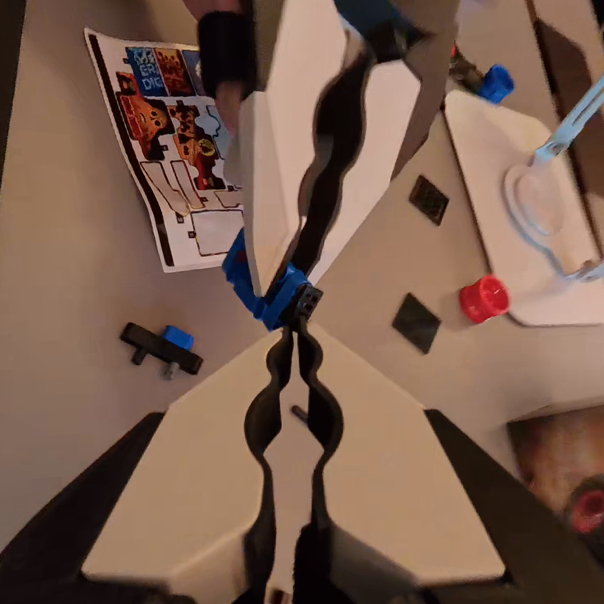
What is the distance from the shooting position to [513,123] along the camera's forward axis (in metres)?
0.470

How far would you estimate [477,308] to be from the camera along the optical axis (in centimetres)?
32.3

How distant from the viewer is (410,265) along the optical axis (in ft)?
1.061

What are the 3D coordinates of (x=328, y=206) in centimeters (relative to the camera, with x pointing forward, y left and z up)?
(17.0, -1.0, 3.3)

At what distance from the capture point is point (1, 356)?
7.07 inches

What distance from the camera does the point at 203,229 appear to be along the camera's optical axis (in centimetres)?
24.8

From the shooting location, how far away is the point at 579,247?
0.439 m

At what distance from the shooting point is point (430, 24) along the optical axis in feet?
0.607

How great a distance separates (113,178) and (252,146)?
0.118 metres

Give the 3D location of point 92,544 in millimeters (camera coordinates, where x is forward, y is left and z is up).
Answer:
(62, 32, -37)

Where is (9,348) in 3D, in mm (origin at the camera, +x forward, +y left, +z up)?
(182, 122, -21)

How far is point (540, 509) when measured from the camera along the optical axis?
0.229 ft

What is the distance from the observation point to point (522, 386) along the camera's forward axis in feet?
1.084
